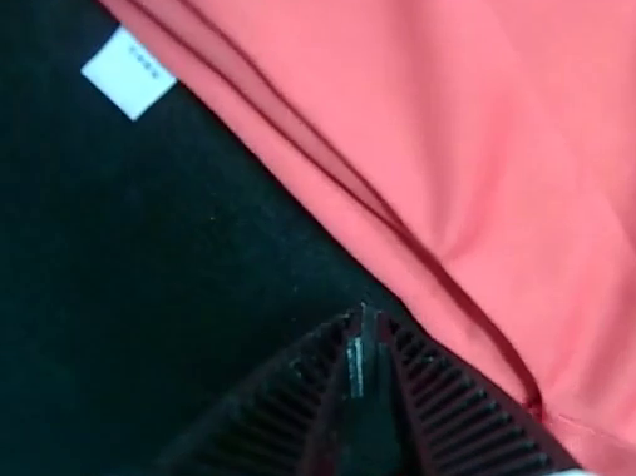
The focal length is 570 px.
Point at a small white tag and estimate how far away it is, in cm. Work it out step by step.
Pixel: (129, 72)
Opposite edges: (100, 48), (154, 102)
Apparent size = √((154 − 100)² + (102 − 48)²) = 76 px
Real size ≈ 1.8 cm
Depth = focal length × real size / apparent size = 570 × 1.8 / 76 = 13.5 cm
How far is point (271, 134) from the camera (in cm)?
14.2
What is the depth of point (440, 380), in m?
0.10
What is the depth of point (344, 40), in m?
0.14
